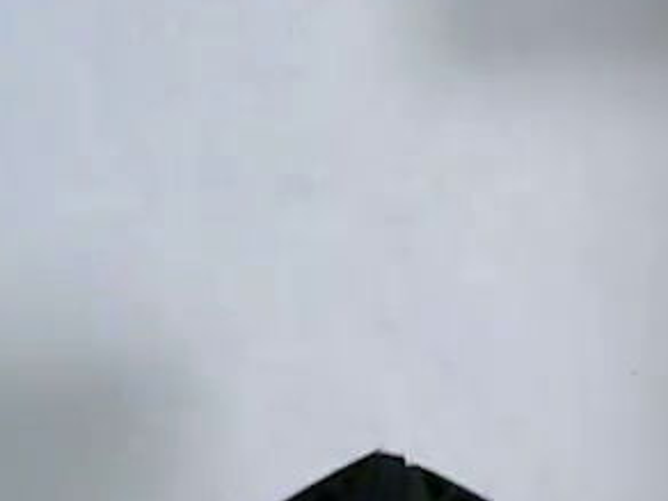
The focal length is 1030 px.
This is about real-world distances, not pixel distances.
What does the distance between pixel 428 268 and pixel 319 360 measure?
26 mm

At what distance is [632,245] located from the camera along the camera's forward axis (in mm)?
190

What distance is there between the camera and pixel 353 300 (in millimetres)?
191

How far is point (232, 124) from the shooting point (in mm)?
201

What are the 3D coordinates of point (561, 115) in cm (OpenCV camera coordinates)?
(4.3, -2.6, 19.7)

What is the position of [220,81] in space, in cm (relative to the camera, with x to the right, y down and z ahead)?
(-2.1, -3.2, 20.3)

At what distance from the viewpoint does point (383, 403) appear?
186 millimetres

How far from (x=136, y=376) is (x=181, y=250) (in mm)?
24

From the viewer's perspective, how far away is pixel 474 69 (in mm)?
200

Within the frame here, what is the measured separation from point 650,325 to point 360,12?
3.21 inches

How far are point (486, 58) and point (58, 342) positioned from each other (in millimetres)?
95

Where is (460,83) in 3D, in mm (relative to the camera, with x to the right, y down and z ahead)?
(24, -32, 199)

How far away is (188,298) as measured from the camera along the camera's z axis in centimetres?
19.3

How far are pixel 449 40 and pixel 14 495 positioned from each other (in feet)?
0.378

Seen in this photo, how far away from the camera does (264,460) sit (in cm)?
18.5

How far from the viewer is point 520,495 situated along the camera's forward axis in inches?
7.11

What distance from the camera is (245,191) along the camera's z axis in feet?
0.648

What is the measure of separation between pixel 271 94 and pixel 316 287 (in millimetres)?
38
